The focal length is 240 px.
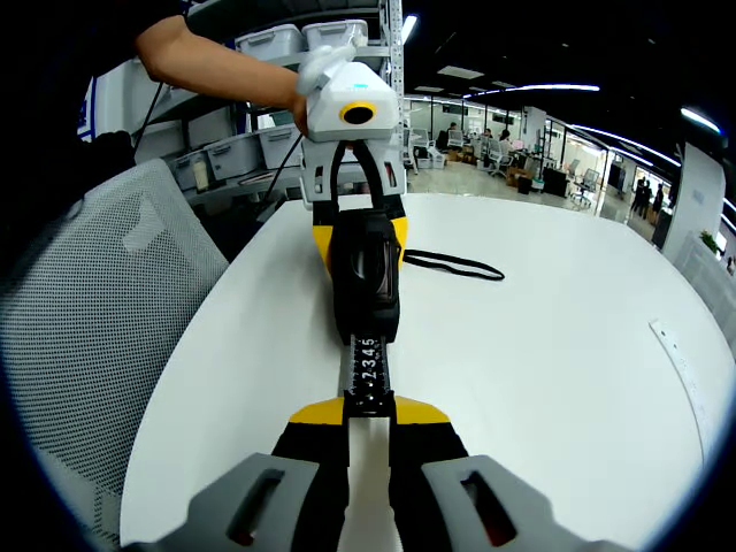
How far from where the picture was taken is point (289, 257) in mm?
299

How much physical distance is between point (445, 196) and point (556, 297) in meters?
0.35

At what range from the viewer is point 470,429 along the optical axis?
0.12 m

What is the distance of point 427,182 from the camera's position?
3.47 meters

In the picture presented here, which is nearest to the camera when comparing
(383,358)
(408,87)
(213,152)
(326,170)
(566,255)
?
(383,358)

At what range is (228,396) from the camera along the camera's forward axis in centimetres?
14.3

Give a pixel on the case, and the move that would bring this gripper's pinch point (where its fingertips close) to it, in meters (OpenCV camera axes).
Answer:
[366,274], offset (-0.008, -0.068, 0.027)

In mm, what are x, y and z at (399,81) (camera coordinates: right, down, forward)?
(102, -754, 662)

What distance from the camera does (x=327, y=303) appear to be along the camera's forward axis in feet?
0.74

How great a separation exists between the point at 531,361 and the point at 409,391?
104mm

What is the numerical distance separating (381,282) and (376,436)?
0.10 m

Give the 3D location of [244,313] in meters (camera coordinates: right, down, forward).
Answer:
(-0.126, 0.028, 0.216)

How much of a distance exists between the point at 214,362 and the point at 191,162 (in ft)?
4.90

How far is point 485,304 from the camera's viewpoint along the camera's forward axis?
21.7 centimetres

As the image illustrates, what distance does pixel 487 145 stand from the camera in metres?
4.12

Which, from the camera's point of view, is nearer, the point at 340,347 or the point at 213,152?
the point at 340,347

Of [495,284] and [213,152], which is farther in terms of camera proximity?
[213,152]

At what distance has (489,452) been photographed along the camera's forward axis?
109 millimetres
